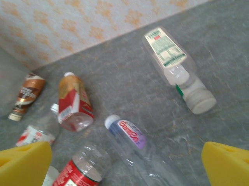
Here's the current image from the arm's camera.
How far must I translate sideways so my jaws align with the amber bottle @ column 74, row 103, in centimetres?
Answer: Left 11.1 cm
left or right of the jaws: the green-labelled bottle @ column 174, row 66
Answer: Right
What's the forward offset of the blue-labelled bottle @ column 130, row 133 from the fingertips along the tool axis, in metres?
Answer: 0.116 m
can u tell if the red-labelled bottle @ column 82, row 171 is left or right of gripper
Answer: Left
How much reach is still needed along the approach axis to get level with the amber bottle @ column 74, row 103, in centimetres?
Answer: 21.3 cm
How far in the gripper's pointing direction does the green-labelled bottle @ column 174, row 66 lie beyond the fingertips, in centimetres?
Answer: 18.5 cm
